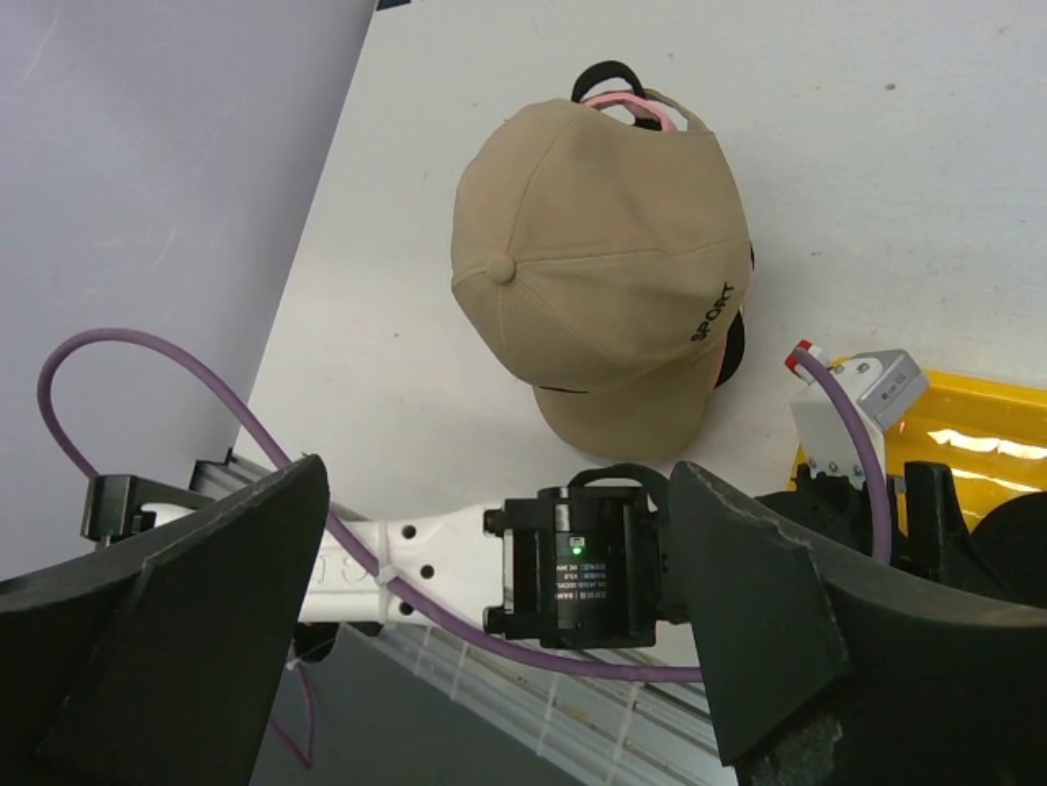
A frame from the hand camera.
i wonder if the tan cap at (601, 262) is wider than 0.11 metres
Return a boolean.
true
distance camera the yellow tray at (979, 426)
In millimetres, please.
Its depth is about 407 millimetres.
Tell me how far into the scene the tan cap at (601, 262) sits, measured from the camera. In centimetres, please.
The camera is 34.2 centimetres from the tan cap at (601, 262).
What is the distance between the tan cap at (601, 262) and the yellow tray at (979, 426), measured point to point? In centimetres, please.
Best guess: 27.5 centimetres.
